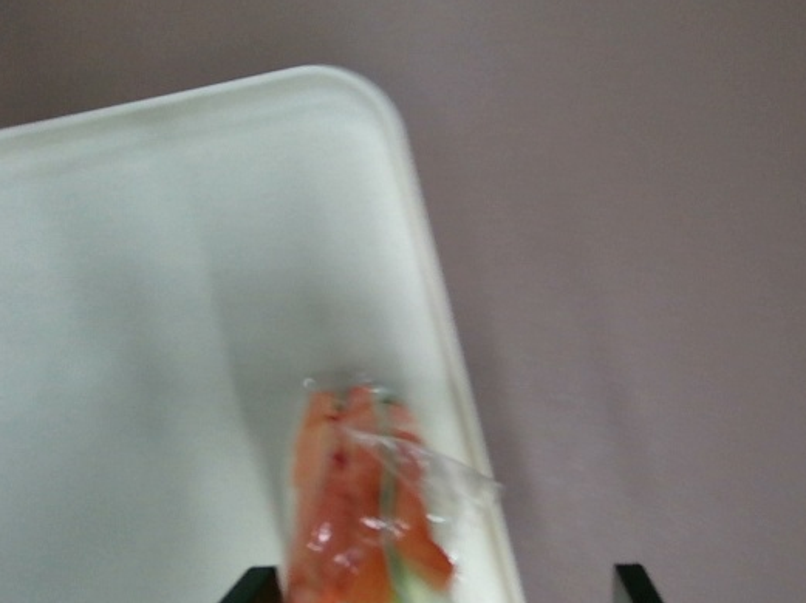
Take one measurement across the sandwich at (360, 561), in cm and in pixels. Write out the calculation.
Actual size ≈ 4.9 cm
Edges: (289, 556), (456, 569)
Size in the image = sqrt((456 - 289)^2 + (569 - 556)^2) = 168 px
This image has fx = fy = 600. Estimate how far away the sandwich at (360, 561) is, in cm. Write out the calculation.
Depth = focal length * actual size / size in the image = 600 * 4.9 / 168 = 17.5 cm
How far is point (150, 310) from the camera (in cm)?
24.2
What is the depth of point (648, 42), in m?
0.261
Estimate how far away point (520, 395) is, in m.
0.258
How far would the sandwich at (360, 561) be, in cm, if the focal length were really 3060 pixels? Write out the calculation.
Depth = focal length * actual size / size in the image = 3060 * 4.9 / 168 = 89.3 cm
